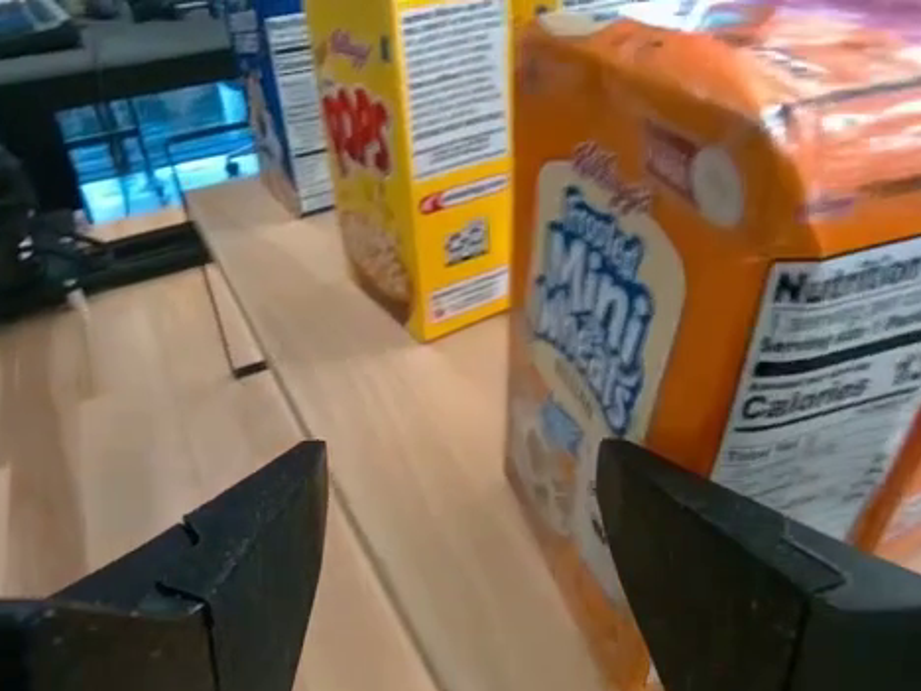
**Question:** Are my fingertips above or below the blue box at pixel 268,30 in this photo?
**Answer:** Below.

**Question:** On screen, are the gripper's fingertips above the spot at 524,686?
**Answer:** Yes.

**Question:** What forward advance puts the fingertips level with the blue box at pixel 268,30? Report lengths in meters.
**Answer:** 0.236

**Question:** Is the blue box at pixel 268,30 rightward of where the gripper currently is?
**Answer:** No.

